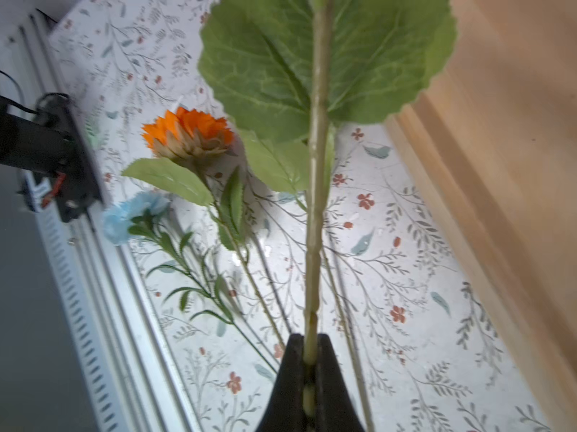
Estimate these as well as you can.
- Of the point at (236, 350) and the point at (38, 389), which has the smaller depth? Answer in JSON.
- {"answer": "point at (236, 350)"}
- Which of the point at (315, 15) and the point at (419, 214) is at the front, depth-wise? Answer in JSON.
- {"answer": "point at (315, 15)"}
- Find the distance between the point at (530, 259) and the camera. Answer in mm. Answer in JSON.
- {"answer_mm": 188}
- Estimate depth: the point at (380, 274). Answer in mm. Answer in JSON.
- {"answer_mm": 229}
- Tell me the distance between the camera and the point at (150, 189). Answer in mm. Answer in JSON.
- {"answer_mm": 344}
